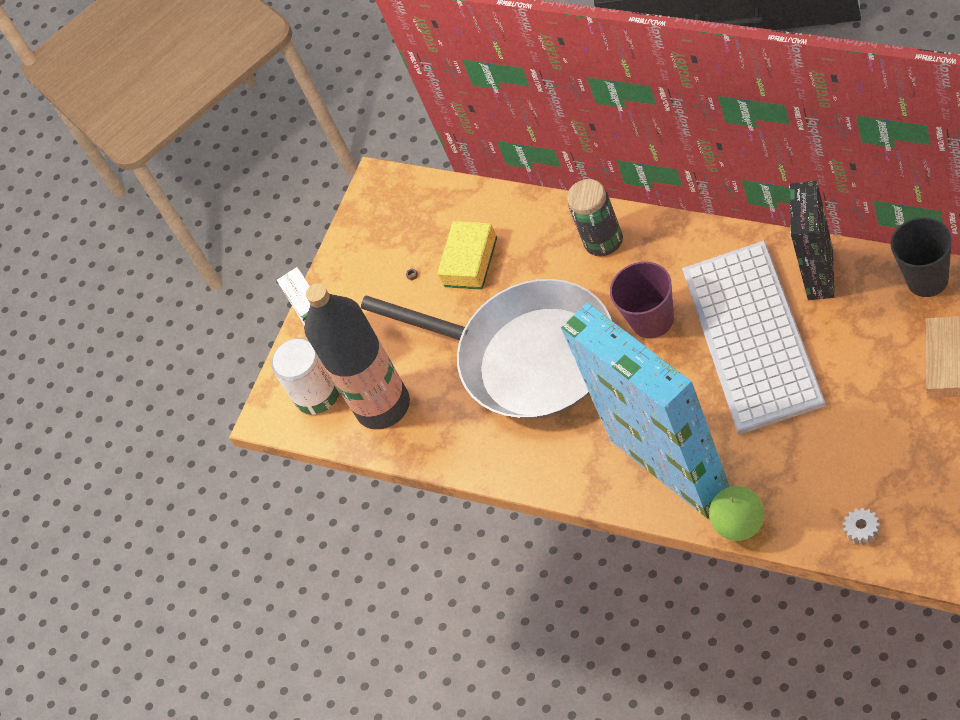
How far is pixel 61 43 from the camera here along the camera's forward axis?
4475 millimetres

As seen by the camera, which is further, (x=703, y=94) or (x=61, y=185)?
(x=61, y=185)

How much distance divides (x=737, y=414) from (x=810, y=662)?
0.848 m

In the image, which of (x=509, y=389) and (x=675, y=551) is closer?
(x=509, y=389)

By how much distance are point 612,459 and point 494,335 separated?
29.6 cm

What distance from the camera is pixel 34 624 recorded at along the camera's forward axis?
14.148ft

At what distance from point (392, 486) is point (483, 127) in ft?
2.670

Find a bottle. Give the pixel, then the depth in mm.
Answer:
(355,359), 3164 mm

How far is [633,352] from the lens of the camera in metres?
2.898

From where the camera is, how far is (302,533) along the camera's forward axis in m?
4.259

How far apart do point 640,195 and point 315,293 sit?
0.887 meters

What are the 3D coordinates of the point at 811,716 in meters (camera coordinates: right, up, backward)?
(0.567, -0.610, -3.791)

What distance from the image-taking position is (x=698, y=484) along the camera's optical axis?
3.018 meters

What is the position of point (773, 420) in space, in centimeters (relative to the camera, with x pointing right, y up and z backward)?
(41.6, -8.6, -313.8)

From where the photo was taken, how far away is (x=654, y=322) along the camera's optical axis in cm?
322.9

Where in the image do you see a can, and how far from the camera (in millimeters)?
(304, 377), 3278 millimeters

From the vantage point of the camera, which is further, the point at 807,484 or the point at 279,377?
the point at 279,377

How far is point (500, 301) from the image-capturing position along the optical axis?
334.1 centimetres

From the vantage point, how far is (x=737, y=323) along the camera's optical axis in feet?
10.598
